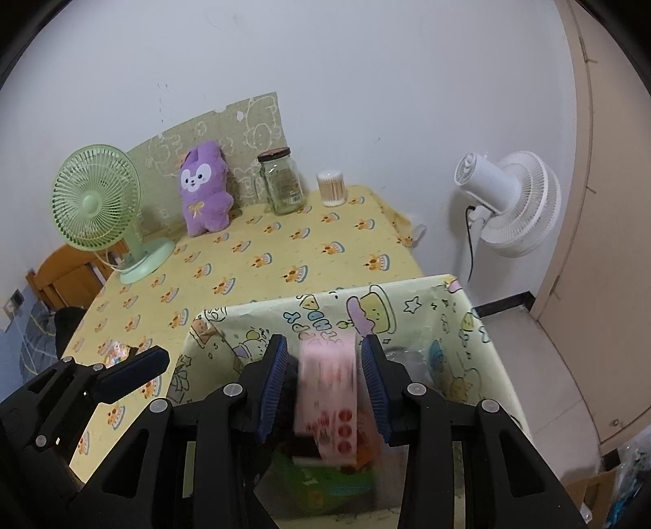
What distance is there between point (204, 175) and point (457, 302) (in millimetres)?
558

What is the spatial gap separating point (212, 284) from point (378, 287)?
0.31m

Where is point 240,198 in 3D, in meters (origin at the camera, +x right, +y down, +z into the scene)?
(-0.221, -0.215, 0.620)

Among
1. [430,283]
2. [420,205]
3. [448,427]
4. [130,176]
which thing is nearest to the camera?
[448,427]

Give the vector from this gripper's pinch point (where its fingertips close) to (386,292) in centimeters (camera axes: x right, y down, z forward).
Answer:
(4.1, -2.7, 3.7)

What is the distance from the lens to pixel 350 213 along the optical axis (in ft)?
1.59

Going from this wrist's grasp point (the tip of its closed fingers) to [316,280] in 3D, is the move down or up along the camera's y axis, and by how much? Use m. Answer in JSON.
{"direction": "up", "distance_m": 0.034}

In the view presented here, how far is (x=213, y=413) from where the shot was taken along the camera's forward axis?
0.06 m

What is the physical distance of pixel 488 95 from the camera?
1.461ft

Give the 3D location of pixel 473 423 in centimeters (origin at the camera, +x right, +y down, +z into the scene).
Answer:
(4.9, 4.7, 6.1)

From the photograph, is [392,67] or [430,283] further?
[392,67]

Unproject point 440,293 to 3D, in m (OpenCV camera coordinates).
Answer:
(0.084, 0.010, 0.167)

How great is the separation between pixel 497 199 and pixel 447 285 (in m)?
0.48

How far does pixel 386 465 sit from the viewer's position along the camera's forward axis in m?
0.13

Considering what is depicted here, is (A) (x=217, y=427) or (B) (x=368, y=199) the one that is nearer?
(A) (x=217, y=427)

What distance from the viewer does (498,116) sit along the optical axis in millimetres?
480

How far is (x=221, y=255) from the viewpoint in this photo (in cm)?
45.1

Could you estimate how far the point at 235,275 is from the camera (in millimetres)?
389

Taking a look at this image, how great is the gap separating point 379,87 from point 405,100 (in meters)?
0.07

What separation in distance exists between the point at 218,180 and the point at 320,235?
288 millimetres

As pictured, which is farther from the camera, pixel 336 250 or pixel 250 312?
pixel 336 250

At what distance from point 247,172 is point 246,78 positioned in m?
0.25

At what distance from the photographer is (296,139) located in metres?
0.54

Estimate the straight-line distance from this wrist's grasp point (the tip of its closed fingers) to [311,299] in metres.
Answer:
0.05

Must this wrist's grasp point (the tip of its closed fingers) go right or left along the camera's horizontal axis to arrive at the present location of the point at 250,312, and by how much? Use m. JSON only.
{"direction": "left", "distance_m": 0.053}

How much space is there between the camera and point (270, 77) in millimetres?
435

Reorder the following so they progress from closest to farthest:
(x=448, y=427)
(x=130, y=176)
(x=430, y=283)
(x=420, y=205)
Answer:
(x=448, y=427) < (x=430, y=283) < (x=130, y=176) < (x=420, y=205)
